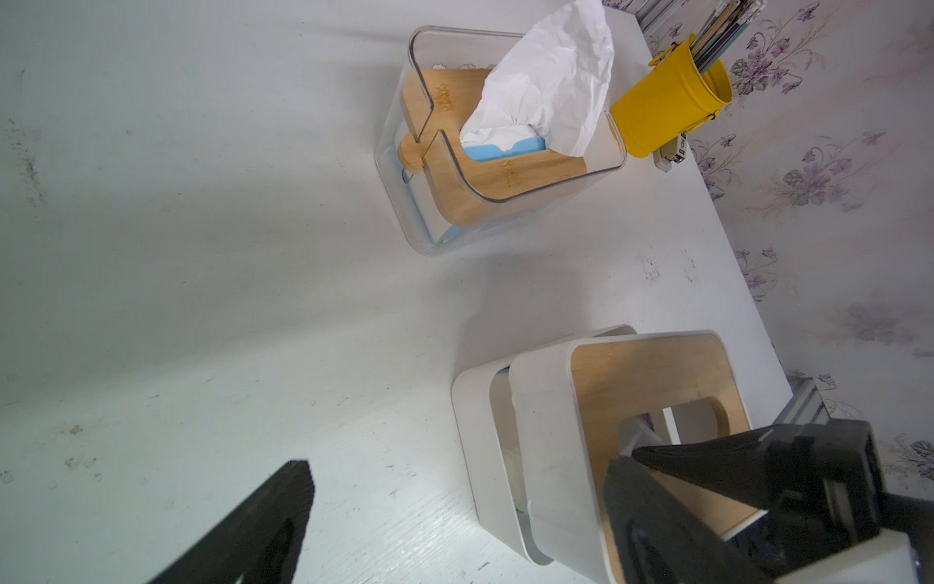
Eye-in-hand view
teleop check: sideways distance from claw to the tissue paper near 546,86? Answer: Right: 2.7 inches
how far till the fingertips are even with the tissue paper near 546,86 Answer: 9.5 inches
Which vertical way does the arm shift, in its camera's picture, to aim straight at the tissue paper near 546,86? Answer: Up
